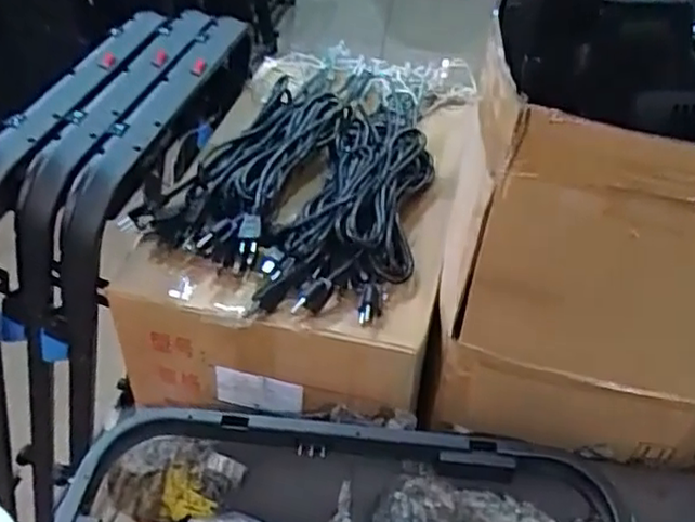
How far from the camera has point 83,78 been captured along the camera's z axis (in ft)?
2.975

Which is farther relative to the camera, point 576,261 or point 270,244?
point 270,244

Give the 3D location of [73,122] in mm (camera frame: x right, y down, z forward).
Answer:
(-306, -154, 826)

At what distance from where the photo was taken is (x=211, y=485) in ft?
2.367

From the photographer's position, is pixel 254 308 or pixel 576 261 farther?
pixel 254 308

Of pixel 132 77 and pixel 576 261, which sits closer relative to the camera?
pixel 576 261

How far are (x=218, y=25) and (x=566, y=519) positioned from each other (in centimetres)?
74.9

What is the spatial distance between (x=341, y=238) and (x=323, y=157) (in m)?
0.199

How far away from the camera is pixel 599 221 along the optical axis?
57.1 cm

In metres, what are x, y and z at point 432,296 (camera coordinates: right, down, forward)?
(0.090, 0.037, 0.787)

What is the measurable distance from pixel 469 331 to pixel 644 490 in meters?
0.229

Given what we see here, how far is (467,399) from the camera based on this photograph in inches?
30.26

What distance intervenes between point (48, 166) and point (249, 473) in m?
0.391

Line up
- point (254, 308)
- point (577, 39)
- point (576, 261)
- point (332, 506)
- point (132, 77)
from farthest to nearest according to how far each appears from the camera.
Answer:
point (132, 77), point (254, 308), point (332, 506), point (576, 261), point (577, 39)

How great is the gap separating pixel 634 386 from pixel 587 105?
0.280m

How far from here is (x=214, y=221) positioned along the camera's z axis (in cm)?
84.9

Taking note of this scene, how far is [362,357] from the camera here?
753mm

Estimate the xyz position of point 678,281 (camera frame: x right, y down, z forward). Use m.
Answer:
(0.261, 0.016, 0.586)

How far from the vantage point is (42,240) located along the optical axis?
0.823 metres

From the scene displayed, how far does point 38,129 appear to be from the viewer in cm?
83.0

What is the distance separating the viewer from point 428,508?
0.690 metres

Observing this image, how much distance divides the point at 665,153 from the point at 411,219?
0.440m

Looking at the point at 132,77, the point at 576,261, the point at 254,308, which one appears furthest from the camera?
the point at 132,77
